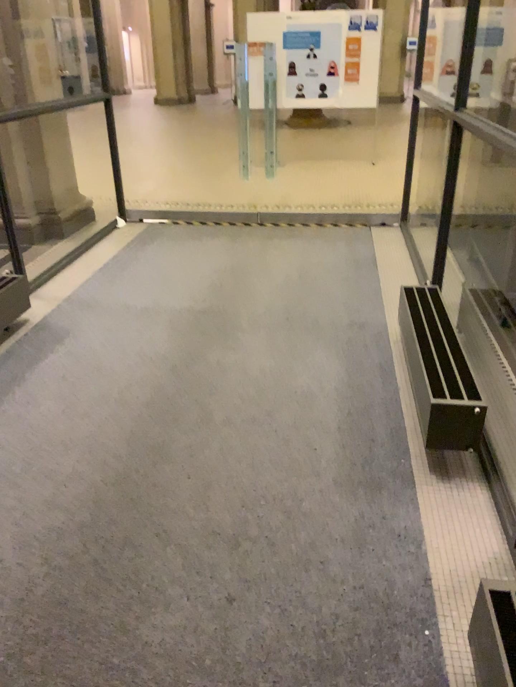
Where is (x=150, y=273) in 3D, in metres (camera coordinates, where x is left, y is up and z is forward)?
(0.79, 0.46, 4.21)

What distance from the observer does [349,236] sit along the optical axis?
487cm

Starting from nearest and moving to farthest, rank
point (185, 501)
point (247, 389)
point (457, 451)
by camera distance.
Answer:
point (185, 501)
point (457, 451)
point (247, 389)

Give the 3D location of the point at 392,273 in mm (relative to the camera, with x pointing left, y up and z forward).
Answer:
(-972, 447, 4086)

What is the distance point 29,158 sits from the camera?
496cm

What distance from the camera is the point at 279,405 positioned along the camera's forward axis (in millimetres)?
2611

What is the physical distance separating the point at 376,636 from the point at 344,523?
0.42 m

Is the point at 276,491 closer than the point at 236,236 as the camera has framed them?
Yes

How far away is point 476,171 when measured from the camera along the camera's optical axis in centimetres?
427

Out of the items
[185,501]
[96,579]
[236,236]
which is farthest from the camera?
[236,236]

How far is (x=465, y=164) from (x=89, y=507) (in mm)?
3711

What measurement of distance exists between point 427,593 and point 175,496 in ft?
3.00

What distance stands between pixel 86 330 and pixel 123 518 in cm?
163

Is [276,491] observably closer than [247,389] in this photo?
Yes

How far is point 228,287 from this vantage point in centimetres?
394

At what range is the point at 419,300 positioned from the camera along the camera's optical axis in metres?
2.93

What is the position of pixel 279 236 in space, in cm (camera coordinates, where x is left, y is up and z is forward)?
(-20, 86, 492)

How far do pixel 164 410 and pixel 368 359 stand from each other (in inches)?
42.6

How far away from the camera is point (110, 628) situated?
5.26ft

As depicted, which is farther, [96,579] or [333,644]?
[96,579]

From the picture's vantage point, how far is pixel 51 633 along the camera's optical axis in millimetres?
1597

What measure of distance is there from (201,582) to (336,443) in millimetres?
843

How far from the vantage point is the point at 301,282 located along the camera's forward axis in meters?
4.00
